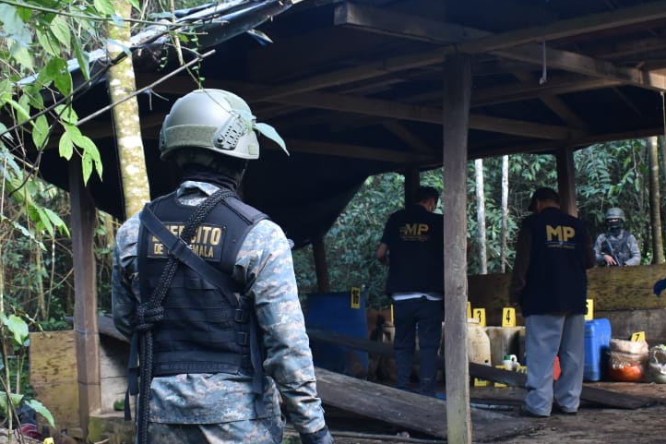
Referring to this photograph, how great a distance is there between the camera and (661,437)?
625 cm

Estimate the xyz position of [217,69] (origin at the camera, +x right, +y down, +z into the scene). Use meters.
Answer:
(-0.84, -1.13, 7.49)

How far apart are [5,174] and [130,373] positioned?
88 cm

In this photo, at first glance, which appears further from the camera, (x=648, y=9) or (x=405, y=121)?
(x=405, y=121)

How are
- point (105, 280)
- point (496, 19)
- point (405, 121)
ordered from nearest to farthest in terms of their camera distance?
point (496, 19) → point (405, 121) → point (105, 280)

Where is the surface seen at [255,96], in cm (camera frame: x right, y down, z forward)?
(-58, -97, 772)

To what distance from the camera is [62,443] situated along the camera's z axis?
9143mm

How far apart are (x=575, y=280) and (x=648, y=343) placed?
284 cm

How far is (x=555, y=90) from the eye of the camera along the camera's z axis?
7589 millimetres

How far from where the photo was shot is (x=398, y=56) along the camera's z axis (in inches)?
265

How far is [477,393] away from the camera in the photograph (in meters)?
9.08

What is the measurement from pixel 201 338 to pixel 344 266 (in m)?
13.8

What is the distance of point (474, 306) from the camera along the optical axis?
36.8 feet

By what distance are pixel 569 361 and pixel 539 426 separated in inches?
31.8

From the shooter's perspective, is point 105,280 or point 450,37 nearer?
point 450,37

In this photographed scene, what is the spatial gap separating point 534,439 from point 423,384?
234 cm

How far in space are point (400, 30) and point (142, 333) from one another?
291 centimetres

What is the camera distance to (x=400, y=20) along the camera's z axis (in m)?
5.88

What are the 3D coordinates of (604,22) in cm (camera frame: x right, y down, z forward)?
(159, -117, 556)

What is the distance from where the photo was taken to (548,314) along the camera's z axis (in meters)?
7.37

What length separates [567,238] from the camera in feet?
24.6

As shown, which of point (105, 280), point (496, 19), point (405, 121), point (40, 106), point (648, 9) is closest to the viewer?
point (40, 106)

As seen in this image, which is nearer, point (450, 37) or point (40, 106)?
point (40, 106)
